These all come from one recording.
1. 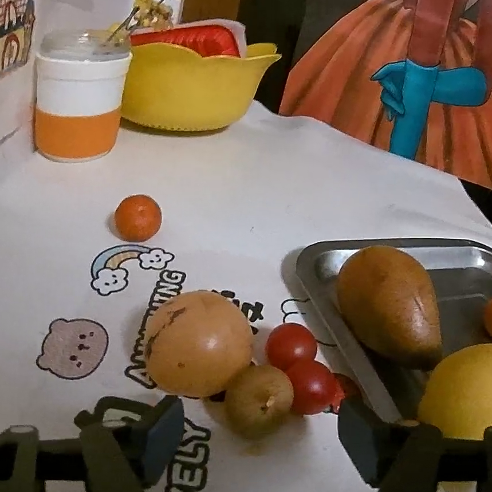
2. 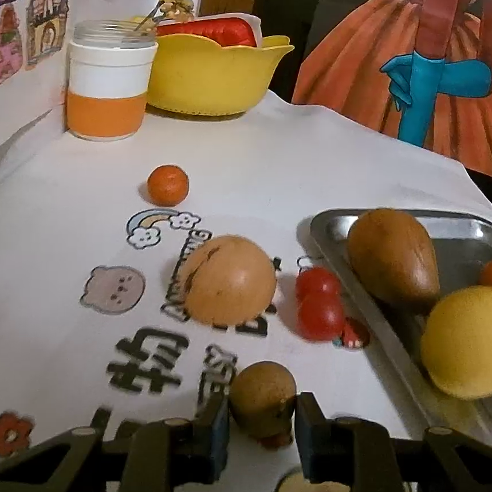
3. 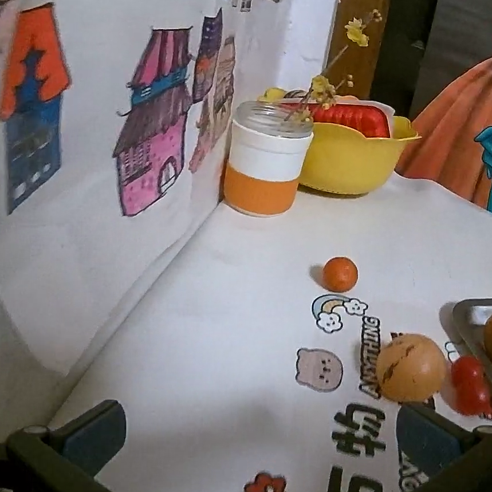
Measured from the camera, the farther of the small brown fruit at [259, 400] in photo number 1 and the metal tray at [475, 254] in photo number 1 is the metal tray.
